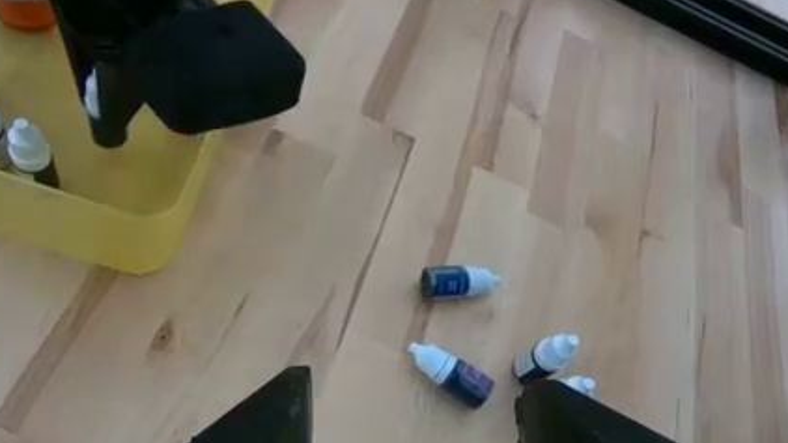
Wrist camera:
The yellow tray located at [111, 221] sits 19.9 cm from the gripper's fingertips.
